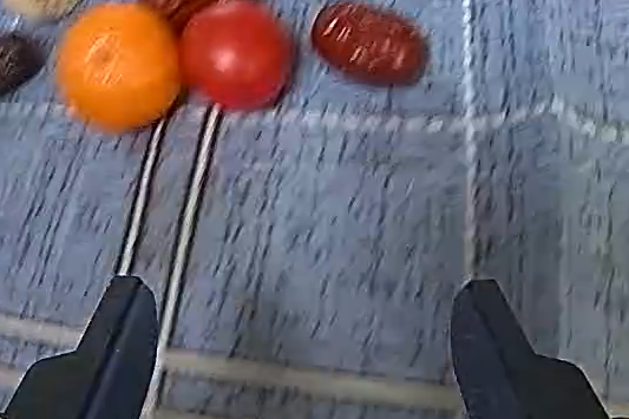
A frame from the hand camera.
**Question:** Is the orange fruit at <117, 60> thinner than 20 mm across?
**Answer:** No.

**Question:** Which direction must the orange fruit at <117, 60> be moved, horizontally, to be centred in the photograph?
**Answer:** right

